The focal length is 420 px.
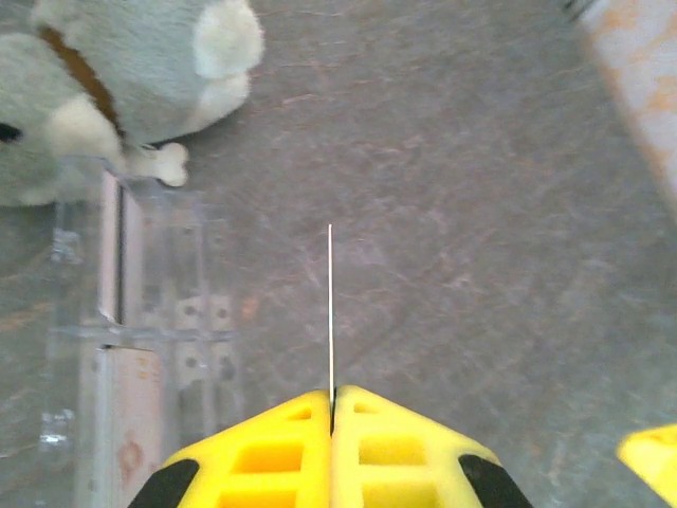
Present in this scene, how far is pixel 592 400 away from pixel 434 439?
0.434 meters

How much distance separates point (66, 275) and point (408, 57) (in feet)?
1.369

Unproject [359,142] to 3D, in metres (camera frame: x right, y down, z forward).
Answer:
(0.026, -0.115, 0.423)

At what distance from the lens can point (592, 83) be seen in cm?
58.0

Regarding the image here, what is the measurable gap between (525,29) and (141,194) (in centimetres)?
55.0

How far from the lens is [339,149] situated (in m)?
0.412

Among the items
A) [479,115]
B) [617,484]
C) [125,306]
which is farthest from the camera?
[479,115]

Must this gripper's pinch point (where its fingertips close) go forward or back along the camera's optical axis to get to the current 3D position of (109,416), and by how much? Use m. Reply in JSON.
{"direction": "forward", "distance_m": 0.112}

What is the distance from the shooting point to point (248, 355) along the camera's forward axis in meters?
0.326

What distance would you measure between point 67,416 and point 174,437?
7.1 centimetres

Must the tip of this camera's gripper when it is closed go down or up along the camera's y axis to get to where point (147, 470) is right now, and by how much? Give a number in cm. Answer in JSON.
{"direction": "down", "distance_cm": 8.3}

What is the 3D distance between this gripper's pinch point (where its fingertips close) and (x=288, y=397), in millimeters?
247

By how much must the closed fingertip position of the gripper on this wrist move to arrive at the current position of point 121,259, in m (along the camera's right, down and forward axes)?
(-0.124, -0.032, 0.147)

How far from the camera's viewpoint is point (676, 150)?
1.904 feet

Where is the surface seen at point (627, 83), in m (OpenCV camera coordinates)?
(0.441, -0.258, 0.617)

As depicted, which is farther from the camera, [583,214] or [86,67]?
[583,214]

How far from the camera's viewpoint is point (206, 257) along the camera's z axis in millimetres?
340

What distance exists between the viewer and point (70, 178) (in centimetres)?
26.7

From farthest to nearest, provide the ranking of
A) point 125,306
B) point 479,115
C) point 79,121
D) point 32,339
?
point 479,115 → point 32,339 → point 79,121 → point 125,306

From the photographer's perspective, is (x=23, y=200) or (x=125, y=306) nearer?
(x=125, y=306)

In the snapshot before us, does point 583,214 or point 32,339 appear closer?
point 32,339

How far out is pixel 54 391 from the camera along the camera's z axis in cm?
28.1

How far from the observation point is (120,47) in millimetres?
262

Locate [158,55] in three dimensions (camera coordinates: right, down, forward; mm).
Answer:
(-116, -132, 272)

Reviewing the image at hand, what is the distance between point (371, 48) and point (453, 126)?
0.128 m

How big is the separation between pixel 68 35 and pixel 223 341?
230mm

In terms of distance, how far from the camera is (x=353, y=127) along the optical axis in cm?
42.7
